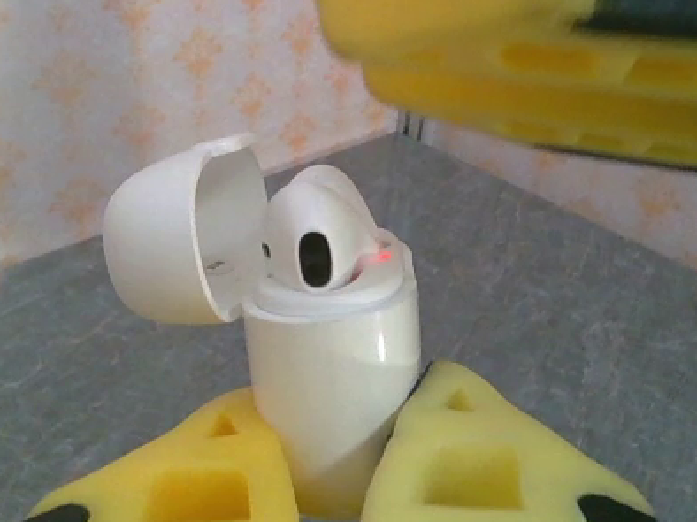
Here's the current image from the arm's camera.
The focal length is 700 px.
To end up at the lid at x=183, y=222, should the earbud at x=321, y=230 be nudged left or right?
Left.
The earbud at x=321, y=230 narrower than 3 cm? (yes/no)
Yes.
